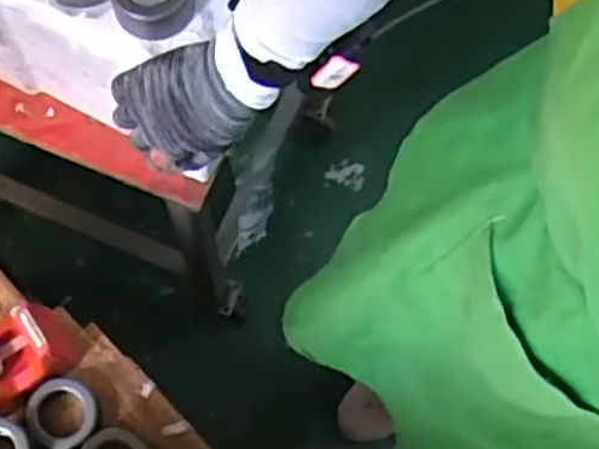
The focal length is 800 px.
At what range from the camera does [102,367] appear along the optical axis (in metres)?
0.764

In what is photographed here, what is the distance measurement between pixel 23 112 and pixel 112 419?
0.327m

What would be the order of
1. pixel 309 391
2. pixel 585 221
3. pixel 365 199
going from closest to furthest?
pixel 585 221, pixel 309 391, pixel 365 199

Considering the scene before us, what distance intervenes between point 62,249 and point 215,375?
0.370m

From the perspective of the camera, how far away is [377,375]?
0.871 meters

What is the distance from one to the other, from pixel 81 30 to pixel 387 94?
923 mm

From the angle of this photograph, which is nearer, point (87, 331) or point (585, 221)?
point (585, 221)

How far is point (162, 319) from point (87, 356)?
675 mm

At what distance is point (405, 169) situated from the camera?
71.2 cm

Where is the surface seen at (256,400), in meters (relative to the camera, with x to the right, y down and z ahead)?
(-0.077, 0.309, 1.381)

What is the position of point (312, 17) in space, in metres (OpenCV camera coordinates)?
(0.006, -0.120, 0.476)

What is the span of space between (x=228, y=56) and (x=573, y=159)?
31.2 centimetres

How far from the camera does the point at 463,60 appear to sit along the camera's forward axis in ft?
4.865

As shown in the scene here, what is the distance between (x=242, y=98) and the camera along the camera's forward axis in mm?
615

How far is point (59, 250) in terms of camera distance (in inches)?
56.37

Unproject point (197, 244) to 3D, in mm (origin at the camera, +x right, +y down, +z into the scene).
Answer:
(-151, 30, 1152)

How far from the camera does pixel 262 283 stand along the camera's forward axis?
147.6 cm

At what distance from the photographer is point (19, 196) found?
1280 mm

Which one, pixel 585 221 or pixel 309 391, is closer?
pixel 585 221

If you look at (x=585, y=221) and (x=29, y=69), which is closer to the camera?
(x=585, y=221)

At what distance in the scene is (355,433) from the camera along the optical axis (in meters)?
1.363

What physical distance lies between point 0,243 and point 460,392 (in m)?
0.970

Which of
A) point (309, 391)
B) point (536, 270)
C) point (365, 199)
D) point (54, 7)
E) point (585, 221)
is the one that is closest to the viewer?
point (585, 221)
